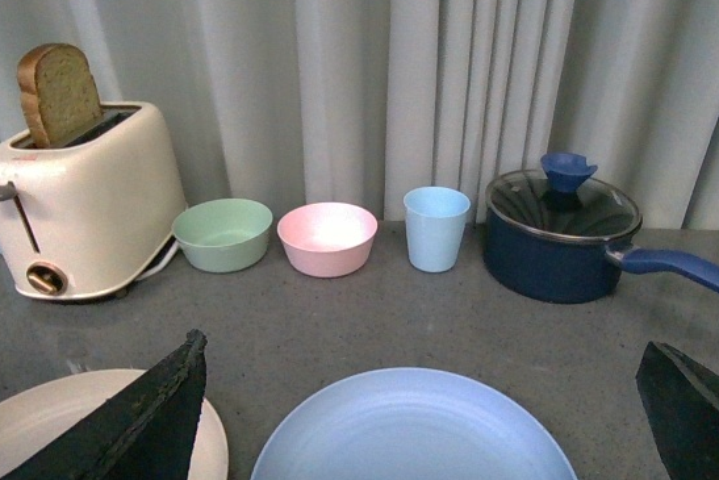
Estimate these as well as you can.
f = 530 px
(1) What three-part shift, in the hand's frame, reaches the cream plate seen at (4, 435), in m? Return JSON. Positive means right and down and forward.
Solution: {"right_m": -0.288, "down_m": 0.255, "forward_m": 0.187}
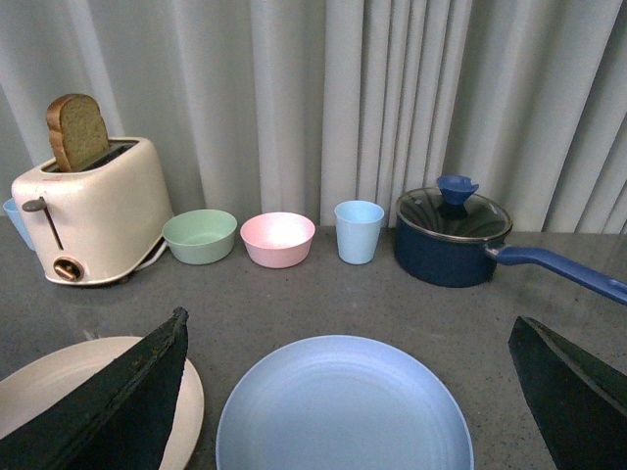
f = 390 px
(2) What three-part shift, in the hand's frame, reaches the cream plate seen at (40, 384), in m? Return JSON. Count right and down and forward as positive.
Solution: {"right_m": -0.287, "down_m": 0.255, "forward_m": 0.190}
